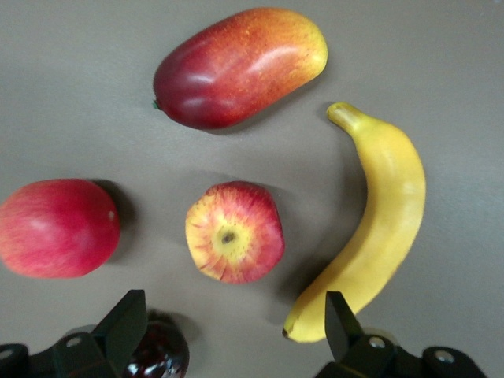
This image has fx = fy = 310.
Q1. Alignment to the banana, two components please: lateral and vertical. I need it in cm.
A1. 9.9 cm right, 3.1 cm up

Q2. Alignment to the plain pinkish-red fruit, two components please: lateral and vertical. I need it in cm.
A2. 11.9 cm left, 3.6 cm up

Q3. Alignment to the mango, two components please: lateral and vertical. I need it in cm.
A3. 0.2 cm right, 13.7 cm up

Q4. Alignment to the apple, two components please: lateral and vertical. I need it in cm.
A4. 0.3 cm left, 3.4 cm up

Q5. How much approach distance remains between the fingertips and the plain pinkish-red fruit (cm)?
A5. 3.7 cm

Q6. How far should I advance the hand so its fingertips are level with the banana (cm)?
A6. 5.6 cm

